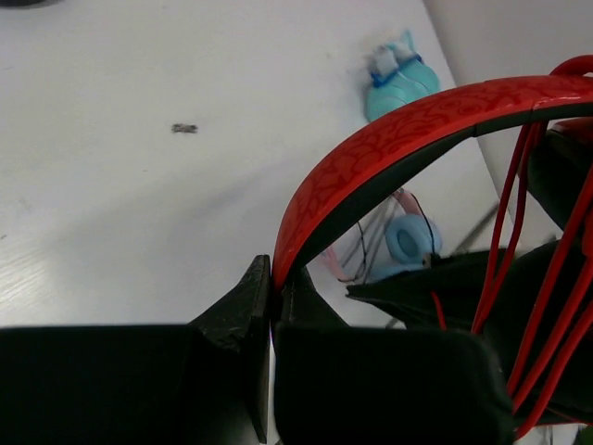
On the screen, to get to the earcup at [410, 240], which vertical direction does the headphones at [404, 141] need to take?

down

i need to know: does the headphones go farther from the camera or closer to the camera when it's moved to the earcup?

farther

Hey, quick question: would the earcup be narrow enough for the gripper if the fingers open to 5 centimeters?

No

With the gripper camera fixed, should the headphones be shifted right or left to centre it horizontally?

left

